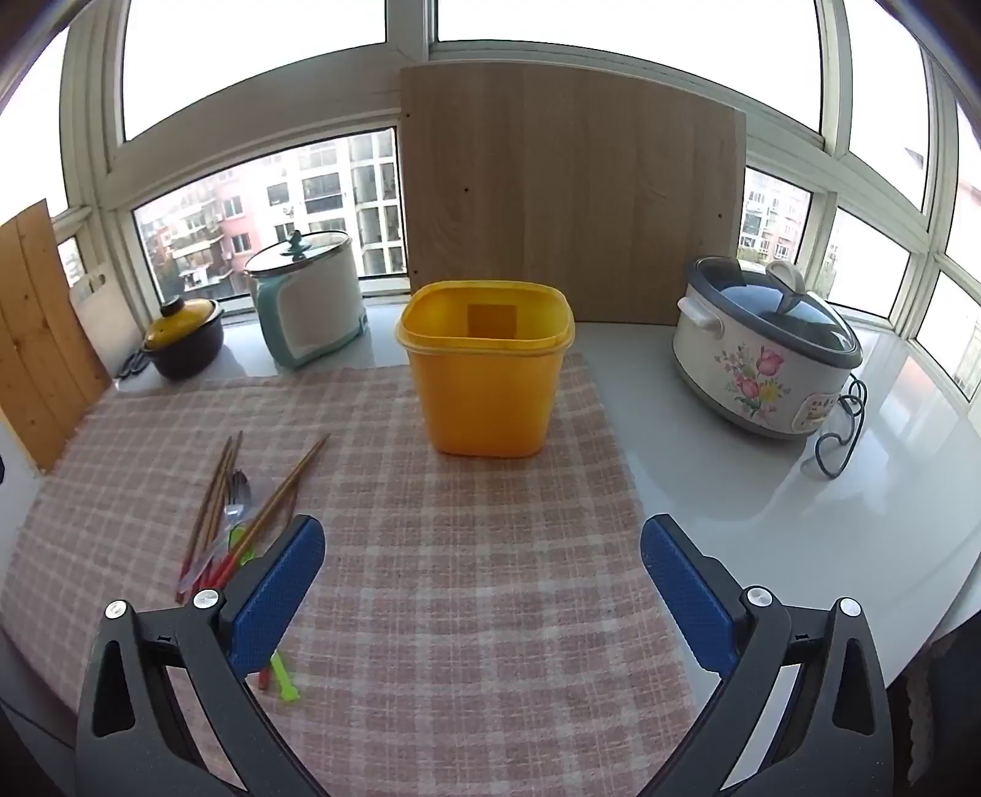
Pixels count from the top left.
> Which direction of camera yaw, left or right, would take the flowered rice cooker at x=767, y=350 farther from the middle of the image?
left
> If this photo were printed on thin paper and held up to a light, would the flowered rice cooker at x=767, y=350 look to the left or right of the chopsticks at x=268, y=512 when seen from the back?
left
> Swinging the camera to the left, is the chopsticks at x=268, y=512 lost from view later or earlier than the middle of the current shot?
later
